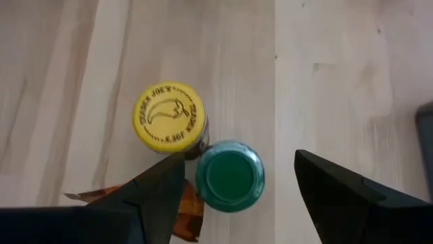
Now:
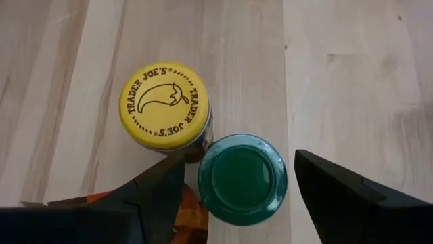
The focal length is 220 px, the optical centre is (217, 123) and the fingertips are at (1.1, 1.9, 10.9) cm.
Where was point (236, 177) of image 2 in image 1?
[226, 175]
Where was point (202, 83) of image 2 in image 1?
[199, 98]
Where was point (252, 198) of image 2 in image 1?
[238, 192]
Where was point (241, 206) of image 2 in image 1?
[230, 198]
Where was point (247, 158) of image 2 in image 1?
[235, 161]
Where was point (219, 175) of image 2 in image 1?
[212, 174]
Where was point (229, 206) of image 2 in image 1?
[220, 198]
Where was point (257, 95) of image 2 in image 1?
[249, 100]
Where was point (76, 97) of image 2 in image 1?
[87, 100]
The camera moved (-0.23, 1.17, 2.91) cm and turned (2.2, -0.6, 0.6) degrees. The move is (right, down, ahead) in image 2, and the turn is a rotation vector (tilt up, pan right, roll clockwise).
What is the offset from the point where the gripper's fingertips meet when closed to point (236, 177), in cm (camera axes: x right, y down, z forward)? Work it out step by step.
In image 1: (226, 175)
Lens distortion: small
Without the rotation = (226, 175) rotated by (-2.2, 0.6, -0.6) degrees = (229, 184)
Parallax in x = 229 - 236 = -7 px, too small to triangulate
Depth ≈ 10.7 cm
Right of the camera = (x - centre x) × depth / focal length = (236 - 217) × 10.7 / 220 = 0.9 cm
Down from the camera = (y - centre y) × depth / focal length = (177 - 123) × 10.7 / 220 = 2.6 cm
From the fingertips = (right, down, depth) - fingertips = (0.9, 2.6, 10.7) - (1.1, 1.9, 10.9) = (-0.2, 0.7, -0.2) cm
Would the fingertips close on that exact spot? yes
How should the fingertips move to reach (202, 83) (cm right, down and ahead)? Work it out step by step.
In image 1: (199, 98)
Lens distortion: small
Without the rotation = (199, 98) rotated by (-2.2, 0.6, -0.6) degrees = (201, 107)
Parallax in y = 107 - 83 = 24 px
Pixels from centre = 107 - 123 = -16 px
Depth = (focal length × move down - pixels from centre × move ahead) / parallax = (220 × 1.17 - (-16) × 2.91) / 24 = (257.4 - (-46.56)) / 24 = 303.96 / 24 = 12.7 cm
Right of the camera = (x - centre x) × depth / focal length = (202 - 217) × 12.7 / 220 = -0.9 cm
Down from the camera = (y - centre y) × depth / focal length = (83 - 123) × 12.7 / 220 = -2.3 cm
From the fingertips = (right, down, depth) - fingertips = (-0.9, -2.3, 12.7) - (1.1, 1.9, 10.9) = (-2.0, -4.2, 1.8) cm
Would the fingertips close on that exact spot? no
